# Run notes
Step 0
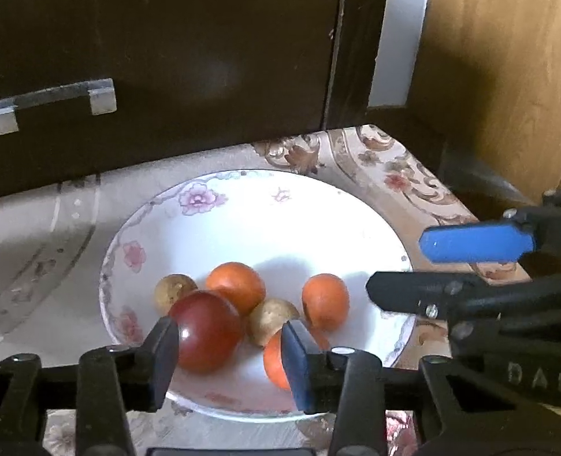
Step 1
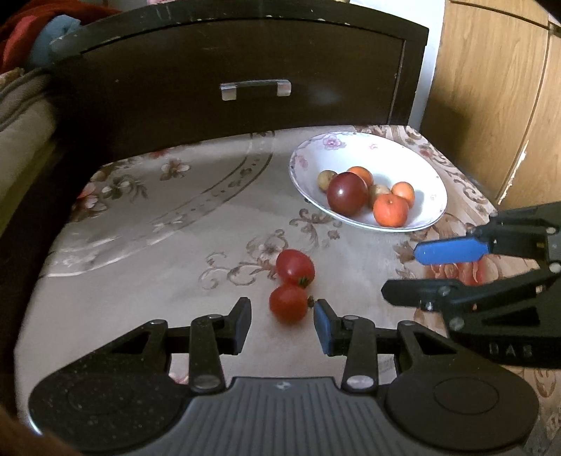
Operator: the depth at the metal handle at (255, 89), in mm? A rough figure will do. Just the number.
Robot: 271
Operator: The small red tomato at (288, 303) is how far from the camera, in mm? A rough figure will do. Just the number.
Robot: 168
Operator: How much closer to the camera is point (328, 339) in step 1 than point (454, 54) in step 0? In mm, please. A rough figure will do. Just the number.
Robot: 627
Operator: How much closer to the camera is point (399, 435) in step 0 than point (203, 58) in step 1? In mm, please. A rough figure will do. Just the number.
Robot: 44
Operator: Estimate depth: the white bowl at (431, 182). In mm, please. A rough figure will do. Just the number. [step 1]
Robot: 256
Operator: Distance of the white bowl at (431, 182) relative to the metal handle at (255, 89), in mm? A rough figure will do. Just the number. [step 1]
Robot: 232
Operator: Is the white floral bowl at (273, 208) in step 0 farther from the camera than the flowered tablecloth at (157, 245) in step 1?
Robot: yep
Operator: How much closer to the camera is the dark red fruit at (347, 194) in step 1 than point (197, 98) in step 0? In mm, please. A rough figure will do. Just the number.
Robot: 77
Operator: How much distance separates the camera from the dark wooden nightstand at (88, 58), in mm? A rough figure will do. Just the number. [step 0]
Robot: 242
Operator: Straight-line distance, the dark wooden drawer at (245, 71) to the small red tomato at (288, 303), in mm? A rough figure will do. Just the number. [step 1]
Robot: 270
